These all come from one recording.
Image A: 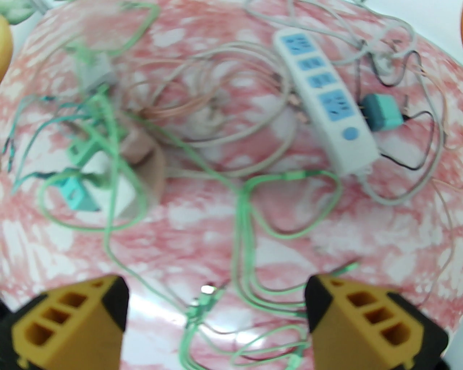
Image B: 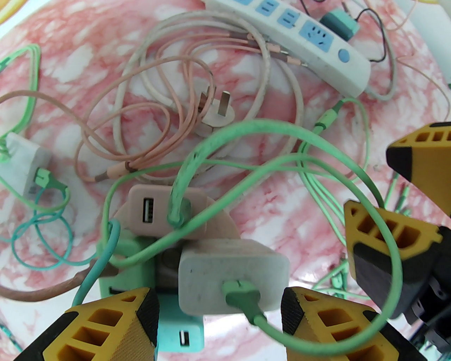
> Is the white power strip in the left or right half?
right
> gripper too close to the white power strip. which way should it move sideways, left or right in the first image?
left
